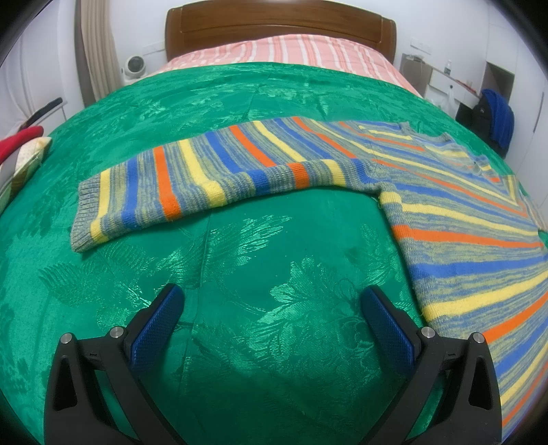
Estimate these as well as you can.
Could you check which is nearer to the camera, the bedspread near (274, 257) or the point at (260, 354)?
It looks like the point at (260, 354) is nearer.

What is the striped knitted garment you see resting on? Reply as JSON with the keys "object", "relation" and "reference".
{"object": "striped knitted garment", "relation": "on", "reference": "green bedspread"}

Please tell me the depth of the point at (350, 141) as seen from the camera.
Somewhere near 20.7 cm.

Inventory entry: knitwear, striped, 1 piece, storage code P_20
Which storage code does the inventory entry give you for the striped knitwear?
P_20

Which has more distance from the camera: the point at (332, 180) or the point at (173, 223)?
The point at (332, 180) is further.

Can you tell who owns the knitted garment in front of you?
No, the photo can't show that.

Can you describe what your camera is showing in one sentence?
A striped knitted garment lies spread out on a bed with a green cover, with a wooden headboard behind it and two dark gripper fingers in the foreground.

